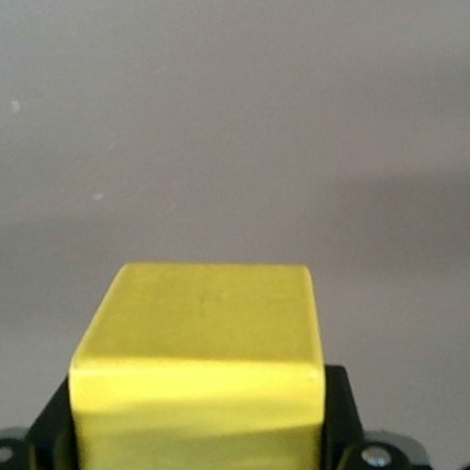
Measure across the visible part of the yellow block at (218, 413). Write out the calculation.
Real size: about 5.1 cm
Opposite edges: (73, 413), (323, 413)
Size in the image = 323 - 73 = 250 px
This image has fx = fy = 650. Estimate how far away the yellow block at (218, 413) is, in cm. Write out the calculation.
Depth = focal length * real size / size in the image = 650 * 5.1 / 250 = 13.3 cm
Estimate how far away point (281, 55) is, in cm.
34.8
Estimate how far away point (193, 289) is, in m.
0.159
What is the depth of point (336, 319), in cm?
39.0
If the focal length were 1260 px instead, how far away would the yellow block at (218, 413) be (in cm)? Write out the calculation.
Depth = focal length * real size / size in the image = 1260 * 5.1 / 250 = 25.7 cm
